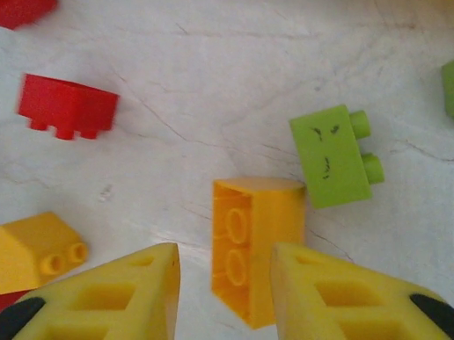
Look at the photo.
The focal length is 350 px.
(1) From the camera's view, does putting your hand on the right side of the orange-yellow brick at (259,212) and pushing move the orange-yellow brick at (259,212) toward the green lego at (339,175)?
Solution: No
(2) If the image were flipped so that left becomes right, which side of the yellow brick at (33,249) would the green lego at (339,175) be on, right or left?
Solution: Left
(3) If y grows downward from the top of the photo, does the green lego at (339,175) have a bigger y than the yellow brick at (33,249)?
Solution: No
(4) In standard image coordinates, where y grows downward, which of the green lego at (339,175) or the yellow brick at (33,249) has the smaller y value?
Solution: The green lego
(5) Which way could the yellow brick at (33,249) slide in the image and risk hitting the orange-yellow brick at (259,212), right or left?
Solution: Right
